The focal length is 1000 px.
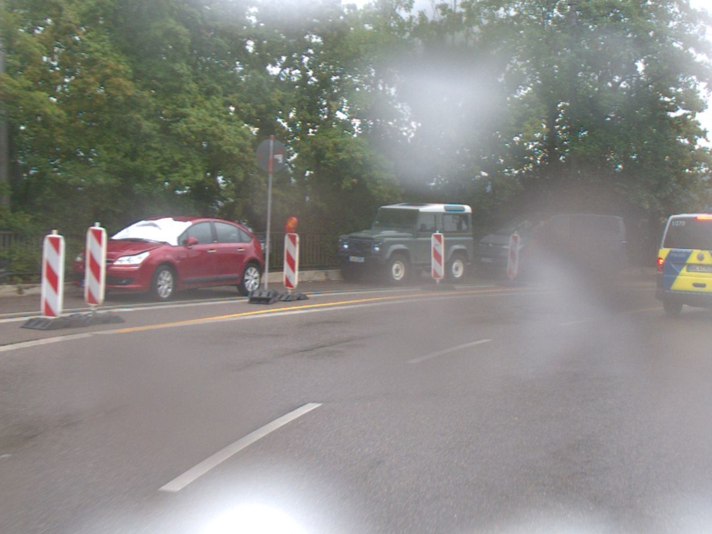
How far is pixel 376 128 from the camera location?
30.3 meters

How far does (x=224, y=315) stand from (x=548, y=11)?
71.9 feet

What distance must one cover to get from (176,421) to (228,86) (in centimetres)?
2049

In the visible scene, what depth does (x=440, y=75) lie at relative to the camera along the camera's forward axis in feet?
101

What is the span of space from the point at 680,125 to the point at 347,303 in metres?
25.7

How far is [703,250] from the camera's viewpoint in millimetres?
18253

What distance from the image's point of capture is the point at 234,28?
27.6 meters

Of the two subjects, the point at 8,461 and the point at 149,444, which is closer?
the point at 8,461

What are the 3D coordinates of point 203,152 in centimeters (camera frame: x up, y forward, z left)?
(275, 2501, 384)

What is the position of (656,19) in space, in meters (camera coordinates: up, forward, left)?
(7.85, 32.94, -10.01)

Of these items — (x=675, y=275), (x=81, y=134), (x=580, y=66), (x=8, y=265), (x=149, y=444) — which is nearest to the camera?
(x=149, y=444)

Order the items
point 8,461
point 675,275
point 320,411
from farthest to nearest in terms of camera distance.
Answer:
point 675,275, point 320,411, point 8,461

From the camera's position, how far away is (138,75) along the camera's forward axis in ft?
79.5

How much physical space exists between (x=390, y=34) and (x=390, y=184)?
14.3 feet

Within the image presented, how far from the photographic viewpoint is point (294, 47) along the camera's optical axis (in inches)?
1093

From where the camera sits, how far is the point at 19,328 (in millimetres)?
13149

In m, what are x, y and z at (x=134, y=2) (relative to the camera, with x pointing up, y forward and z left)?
(6.48, 25.43, 5.69)

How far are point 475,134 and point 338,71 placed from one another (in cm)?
456

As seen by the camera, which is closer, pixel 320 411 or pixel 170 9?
pixel 320 411

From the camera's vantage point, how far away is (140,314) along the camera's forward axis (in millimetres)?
15664

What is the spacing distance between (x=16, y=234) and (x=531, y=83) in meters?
23.2

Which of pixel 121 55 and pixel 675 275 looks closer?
pixel 675 275

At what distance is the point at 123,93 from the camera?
21349 mm
